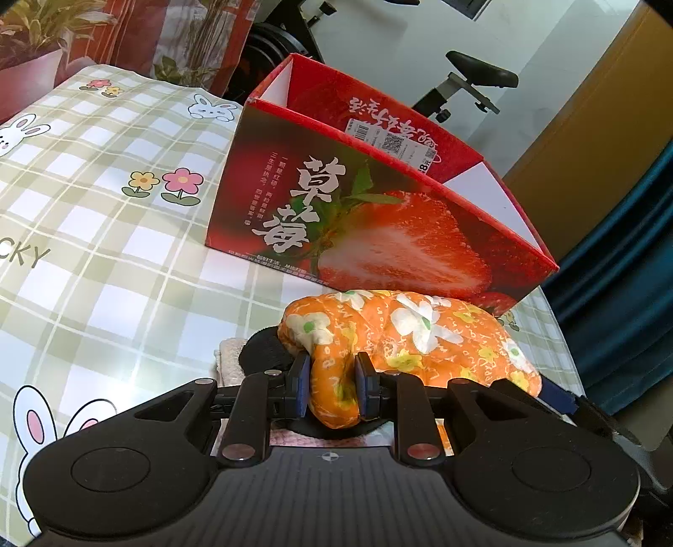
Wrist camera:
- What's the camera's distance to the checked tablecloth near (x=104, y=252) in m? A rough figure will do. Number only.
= 0.19
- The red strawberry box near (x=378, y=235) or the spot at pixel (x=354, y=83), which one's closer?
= red strawberry box near (x=378, y=235)
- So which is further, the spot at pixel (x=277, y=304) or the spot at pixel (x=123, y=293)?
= spot at pixel (x=277, y=304)
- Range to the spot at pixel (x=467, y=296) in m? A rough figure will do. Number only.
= 0.28
